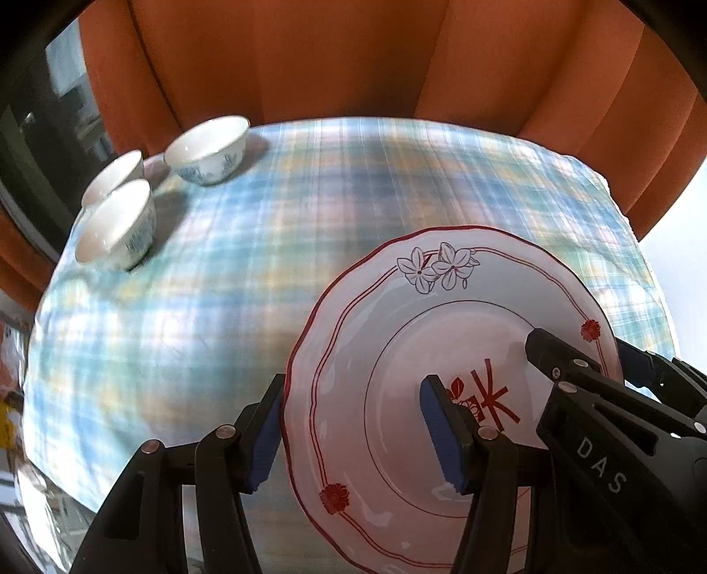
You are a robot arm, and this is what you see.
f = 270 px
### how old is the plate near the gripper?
can't tell from the photo

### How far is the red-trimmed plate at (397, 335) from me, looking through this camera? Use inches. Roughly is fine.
5

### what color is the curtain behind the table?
It's a rusty orange-brown.

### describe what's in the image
A black gripper is at a large decorated plate over a table with a plaid cloth, with three small bowls at the far left and a curtain behind.

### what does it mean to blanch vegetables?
boil briefly, then chill in ice water

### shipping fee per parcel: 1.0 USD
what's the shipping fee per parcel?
1.0 USD

